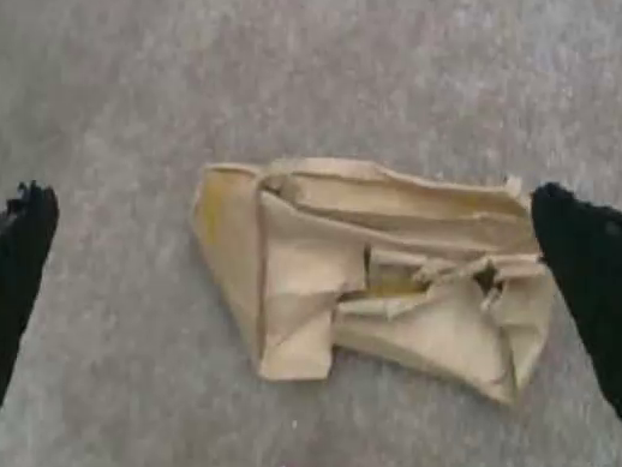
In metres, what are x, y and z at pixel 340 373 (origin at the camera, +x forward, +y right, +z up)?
(0.295, 0.014, -0.052)

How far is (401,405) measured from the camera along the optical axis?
0.288m

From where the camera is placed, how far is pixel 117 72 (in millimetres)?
387

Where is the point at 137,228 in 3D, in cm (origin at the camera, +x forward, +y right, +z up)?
(33.5, -10.2, 0.2)

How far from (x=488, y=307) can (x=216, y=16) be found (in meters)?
0.243

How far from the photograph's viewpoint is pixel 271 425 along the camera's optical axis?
0.286 meters

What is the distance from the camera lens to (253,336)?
0.288 meters

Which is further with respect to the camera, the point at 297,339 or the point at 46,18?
the point at 46,18

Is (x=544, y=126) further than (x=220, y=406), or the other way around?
(x=544, y=126)

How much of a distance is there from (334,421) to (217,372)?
61 millimetres

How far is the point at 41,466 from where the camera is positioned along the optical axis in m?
0.280

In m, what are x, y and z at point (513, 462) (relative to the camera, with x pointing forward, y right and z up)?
(0.276, 0.090, -0.077)

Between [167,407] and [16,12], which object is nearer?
[167,407]

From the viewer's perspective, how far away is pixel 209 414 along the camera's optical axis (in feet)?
0.949

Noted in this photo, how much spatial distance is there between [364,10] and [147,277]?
20.0cm

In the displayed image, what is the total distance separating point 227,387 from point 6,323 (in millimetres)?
203

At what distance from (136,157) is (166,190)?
30 millimetres

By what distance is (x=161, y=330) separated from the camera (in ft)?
1.011

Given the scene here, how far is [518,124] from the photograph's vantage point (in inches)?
13.94

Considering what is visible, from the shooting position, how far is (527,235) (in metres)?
0.261
